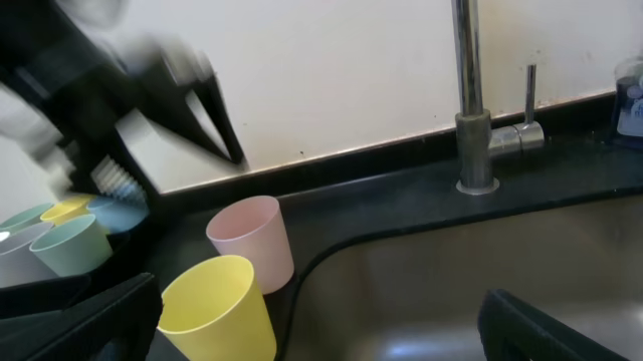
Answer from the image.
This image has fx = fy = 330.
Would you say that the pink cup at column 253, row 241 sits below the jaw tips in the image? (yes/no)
No.

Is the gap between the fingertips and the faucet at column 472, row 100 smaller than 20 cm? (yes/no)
no

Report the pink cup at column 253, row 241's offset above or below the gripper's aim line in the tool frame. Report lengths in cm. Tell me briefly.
Move the gripper 11.5 cm down.

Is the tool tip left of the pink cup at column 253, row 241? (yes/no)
no

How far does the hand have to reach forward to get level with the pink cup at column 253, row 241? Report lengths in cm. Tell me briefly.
17.3 cm or so.

